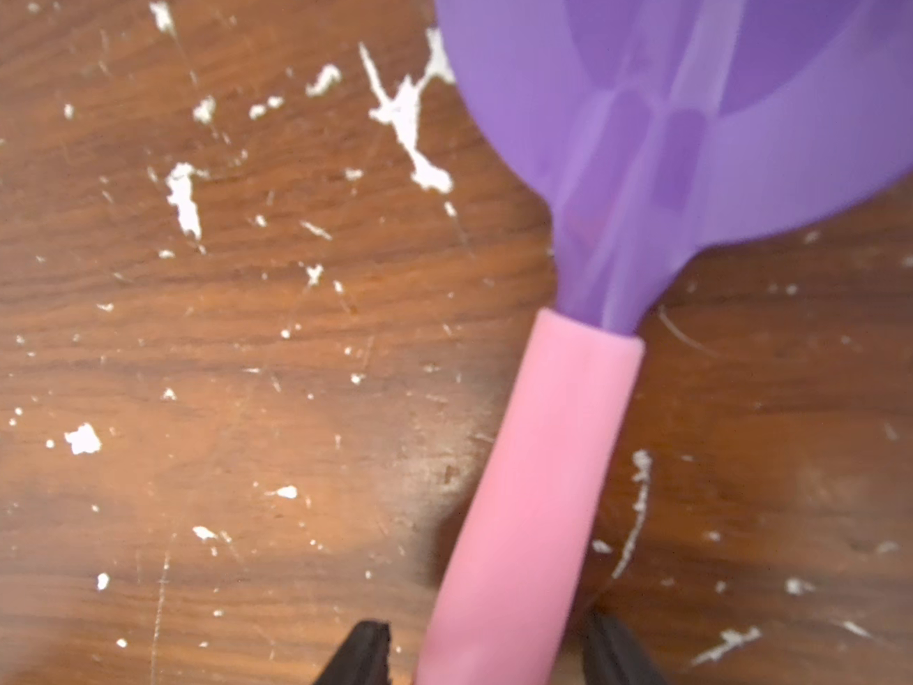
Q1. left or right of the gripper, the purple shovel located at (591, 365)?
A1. Right, as far as I can tell.

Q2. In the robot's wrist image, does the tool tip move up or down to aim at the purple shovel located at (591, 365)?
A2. Up from the camera's view.

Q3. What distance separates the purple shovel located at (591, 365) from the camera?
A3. I'd estimate 2.8 in.

